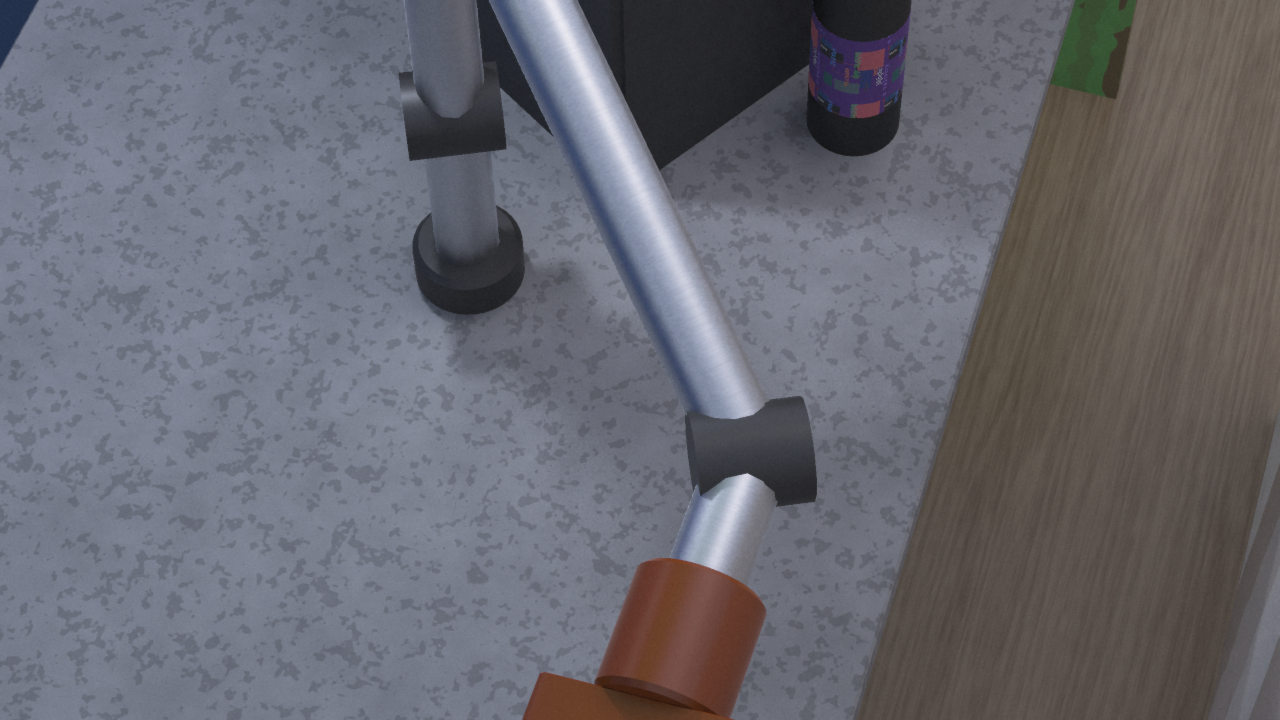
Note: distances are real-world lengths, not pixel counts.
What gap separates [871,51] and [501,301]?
27.3 cm

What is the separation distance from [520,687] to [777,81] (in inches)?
18.10

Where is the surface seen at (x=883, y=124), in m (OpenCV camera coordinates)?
(0.154, -0.149, 1.801)

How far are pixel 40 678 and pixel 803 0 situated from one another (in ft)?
2.064

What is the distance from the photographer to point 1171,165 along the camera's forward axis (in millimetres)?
2718

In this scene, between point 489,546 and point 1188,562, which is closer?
point 489,546

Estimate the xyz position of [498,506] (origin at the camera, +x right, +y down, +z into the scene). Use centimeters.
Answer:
(-8.4, 8.7, 168.4)

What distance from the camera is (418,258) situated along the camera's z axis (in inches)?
68.56

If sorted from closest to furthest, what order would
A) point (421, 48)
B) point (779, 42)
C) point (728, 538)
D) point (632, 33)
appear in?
point (728, 538) → point (421, 48) → point (632, 33) → point (779, 42)

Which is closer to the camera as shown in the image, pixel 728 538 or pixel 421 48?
pixel 728 538

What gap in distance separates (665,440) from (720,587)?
395mm

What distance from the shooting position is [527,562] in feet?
5.456

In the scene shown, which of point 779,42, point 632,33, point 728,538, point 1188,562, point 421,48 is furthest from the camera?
point 1188,562

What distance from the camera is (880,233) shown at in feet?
5.864

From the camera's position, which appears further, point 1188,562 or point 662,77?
point 1188,562

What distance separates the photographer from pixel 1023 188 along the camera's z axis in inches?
106.53

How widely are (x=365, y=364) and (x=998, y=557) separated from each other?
2.976 feet

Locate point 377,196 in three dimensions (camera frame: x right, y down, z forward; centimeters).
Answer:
(-16.7, -10.4, 180.8)

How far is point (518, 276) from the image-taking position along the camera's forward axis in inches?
69.05

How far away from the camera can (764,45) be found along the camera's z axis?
70.99 inches

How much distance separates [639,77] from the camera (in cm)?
172.2

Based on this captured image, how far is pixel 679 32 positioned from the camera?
5.640ft

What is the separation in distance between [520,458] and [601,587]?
0.100 meters
